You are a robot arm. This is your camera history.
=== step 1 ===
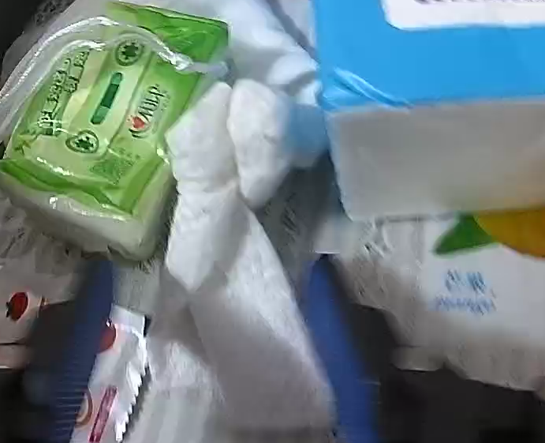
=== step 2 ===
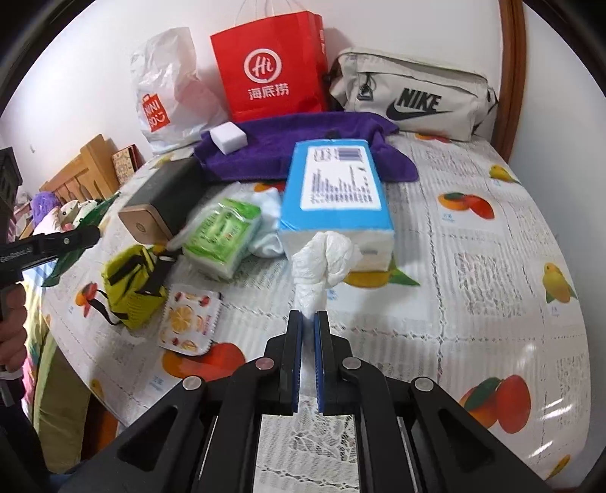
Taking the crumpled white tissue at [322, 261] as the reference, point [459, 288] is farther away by 0.06m.
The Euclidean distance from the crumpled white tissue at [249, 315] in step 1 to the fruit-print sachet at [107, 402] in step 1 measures 0.05m.
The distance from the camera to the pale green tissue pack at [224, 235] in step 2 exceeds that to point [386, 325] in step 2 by 0.03m.
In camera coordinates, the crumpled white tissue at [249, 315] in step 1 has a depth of 0.12m.
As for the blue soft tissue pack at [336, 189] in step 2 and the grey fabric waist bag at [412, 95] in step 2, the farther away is the grey fabric waist bag.
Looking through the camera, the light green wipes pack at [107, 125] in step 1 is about 0.13m away.
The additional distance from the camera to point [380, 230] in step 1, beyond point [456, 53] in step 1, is 0.04m.
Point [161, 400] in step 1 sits 0.13m from the camera.
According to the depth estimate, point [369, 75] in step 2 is 0.35m from the camera.
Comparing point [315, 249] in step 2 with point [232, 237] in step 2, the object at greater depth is point [232, 237] in step 2.
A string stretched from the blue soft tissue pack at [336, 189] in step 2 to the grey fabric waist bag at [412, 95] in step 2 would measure 0.35m.
